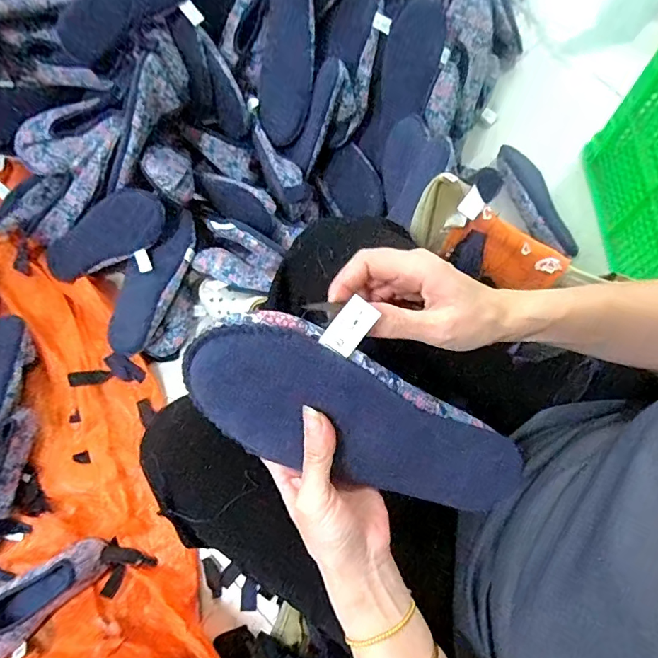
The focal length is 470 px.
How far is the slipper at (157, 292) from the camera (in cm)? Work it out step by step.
Opposite edges: (182, 210), (119, 356)
Physical span across the line of sight ~ 26.6 cm
Apparent span = sqrt((182 - 119)**2 + (356 - 210)**2) = 159 px
Distance = focal length * physical span / apparent span = 470 * 26.6 / 159 = 78.6 cm
